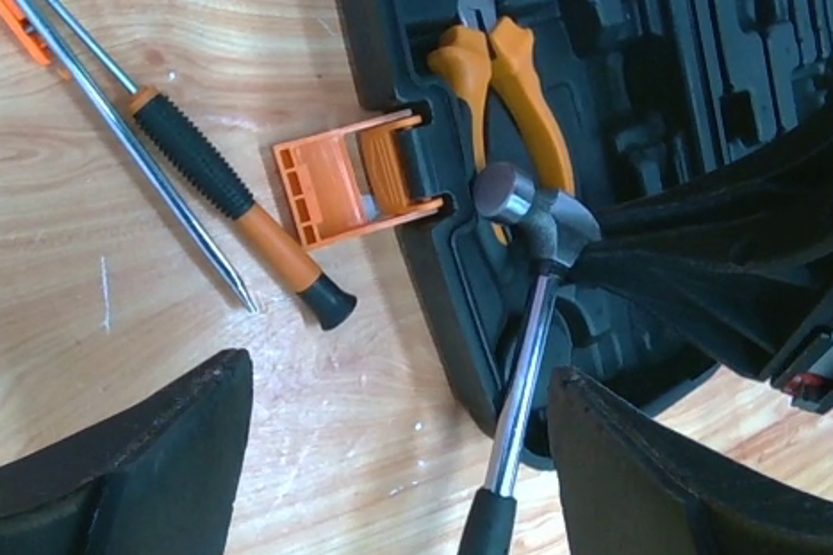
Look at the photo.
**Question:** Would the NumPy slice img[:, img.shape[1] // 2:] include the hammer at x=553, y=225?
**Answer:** Yes.

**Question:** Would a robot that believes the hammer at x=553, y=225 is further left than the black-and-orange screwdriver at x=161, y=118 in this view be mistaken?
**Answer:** Yes.

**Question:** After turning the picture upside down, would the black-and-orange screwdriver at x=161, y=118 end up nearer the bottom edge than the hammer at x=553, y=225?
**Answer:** Yes.

